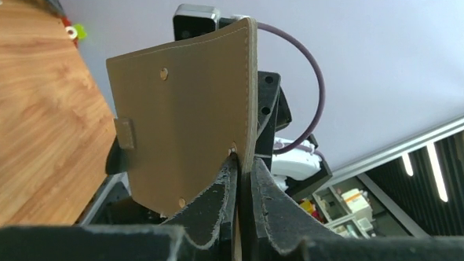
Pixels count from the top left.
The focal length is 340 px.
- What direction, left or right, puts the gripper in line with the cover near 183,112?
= left
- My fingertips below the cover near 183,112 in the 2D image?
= yes
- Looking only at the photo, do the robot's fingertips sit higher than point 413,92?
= no
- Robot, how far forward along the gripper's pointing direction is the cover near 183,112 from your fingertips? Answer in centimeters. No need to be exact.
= 3
